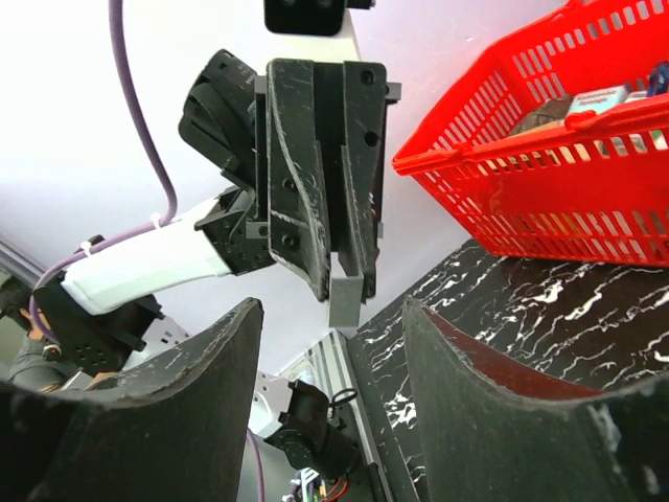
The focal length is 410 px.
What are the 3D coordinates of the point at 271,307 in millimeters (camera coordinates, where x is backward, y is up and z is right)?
(-821, -105, -135)

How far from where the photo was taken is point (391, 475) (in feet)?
1.74

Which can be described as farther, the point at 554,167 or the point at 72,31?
the point at 72,31

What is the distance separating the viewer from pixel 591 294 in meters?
0.52

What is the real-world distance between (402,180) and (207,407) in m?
0.71

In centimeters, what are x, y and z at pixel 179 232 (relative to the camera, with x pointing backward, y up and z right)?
(-34.9, 1.9, -13.6)

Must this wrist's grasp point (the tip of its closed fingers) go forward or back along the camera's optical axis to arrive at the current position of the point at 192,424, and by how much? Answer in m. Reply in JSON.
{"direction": "back", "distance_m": 0.075}

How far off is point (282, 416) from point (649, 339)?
420 millimetres

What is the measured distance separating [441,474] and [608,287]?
517 mm

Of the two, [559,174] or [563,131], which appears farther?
[559,174]

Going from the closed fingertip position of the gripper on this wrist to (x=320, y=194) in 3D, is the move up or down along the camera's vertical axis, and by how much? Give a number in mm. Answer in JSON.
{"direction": "up", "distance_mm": 45}

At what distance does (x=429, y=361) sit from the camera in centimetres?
10.3

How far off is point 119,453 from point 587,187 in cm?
48.8

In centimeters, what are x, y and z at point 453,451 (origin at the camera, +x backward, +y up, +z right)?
(-8.5, -4.1, 2.4)

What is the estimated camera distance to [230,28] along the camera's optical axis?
0.61 metres

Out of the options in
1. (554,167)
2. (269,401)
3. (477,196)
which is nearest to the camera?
(554,167)

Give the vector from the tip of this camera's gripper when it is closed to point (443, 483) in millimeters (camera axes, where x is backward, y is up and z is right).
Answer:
(56, -33, 26)

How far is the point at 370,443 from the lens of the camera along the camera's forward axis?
0.59 meters

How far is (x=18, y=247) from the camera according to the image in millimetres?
695

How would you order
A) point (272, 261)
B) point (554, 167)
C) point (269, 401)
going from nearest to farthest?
point (272, 261) → point (554, 167) → point (269, 401)

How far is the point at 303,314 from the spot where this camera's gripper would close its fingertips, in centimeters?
70.5

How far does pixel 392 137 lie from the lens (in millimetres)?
722

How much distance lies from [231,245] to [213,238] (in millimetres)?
18

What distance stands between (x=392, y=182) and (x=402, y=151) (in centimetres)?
13.7

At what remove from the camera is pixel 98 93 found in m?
0.62

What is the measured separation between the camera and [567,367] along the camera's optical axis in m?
0.47
